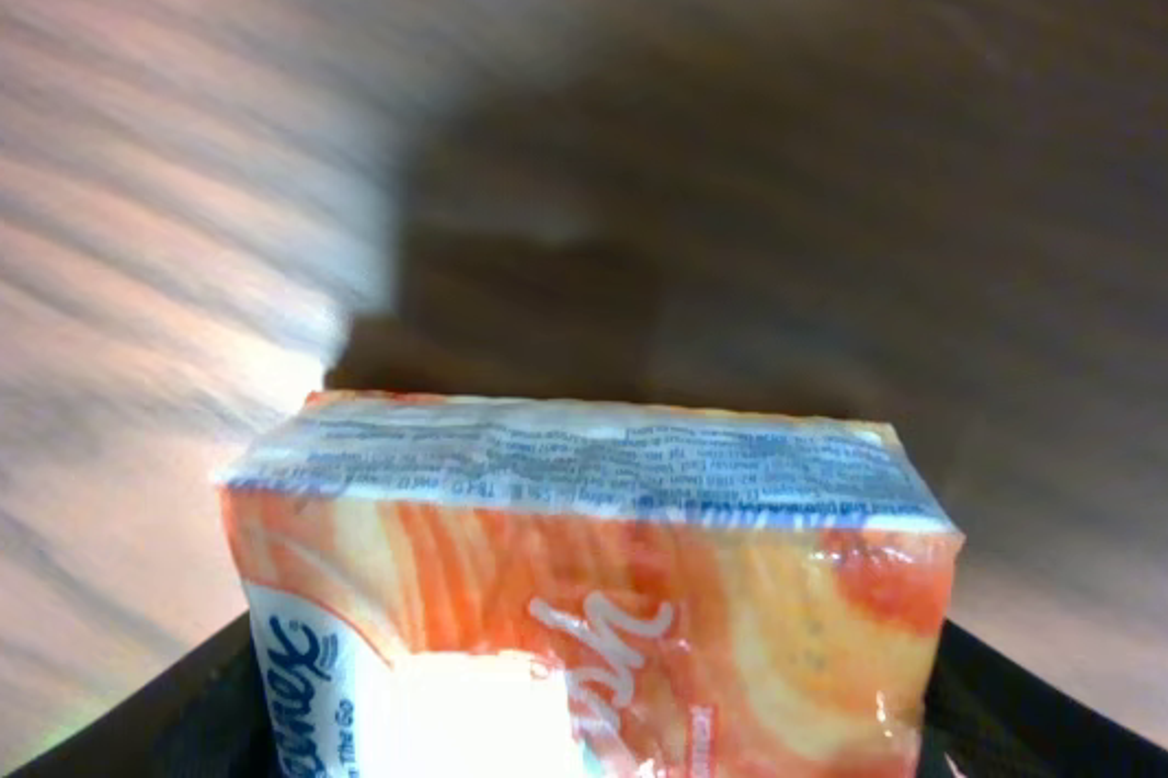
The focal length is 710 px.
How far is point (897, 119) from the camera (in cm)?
7.3
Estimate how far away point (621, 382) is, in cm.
9.1
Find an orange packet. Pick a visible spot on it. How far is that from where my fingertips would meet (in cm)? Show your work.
Where the fingertips would meet: pixel (557, 641), depth ~ 9.5 cm
Orange packet: pixel (590, 540), depth ~ 6.2 cm
Forward = object depth - fingertip depth = 6.2 - 9.5 = -3.3 cm
Right of the fingertips ~ 0.3 cm
Down from the fingertips ~ -2.1 cm
Distance = sqrt(forward**2 + right**2 + down**2) = sqrt((-3.3)**2 + 0.3**2 + (-2.1)**2) = 3.9 cm
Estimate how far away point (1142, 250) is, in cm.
7.5
